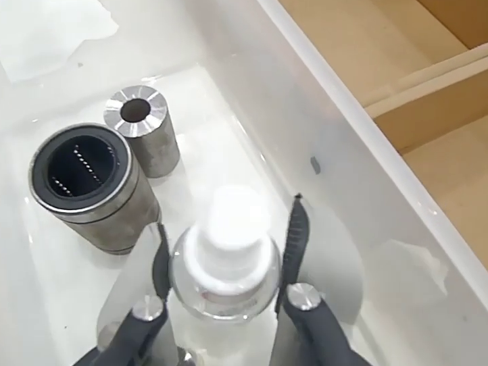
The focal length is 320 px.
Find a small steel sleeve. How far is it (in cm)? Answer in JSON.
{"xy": [143, 129], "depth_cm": 18.8}
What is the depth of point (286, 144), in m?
0.198
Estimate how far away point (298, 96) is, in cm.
16.1
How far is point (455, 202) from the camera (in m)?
0.221
